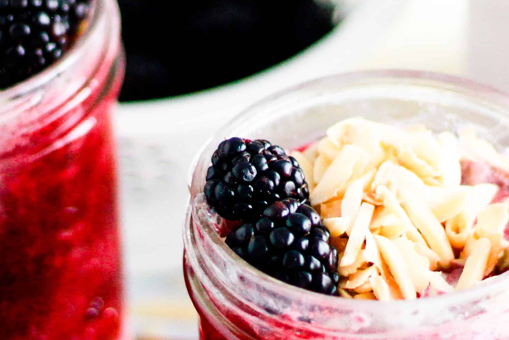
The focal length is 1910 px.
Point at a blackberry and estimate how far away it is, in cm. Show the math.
Pixel: (289, 246)
Edges: (244, 223), (339, 276)
Size in pixels = √((339 − 244)² + (276 − 223)²) = 109 px
Real size ≈ 2.0 cm
Depth = focal length × real size / size in pixels = 1910 × 2.0 / 109 = 35.0 cm
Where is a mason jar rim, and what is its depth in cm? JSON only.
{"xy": [395, 308], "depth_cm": 33.6}
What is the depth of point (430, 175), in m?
0.368
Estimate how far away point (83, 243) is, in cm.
43.2
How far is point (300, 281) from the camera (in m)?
0.342
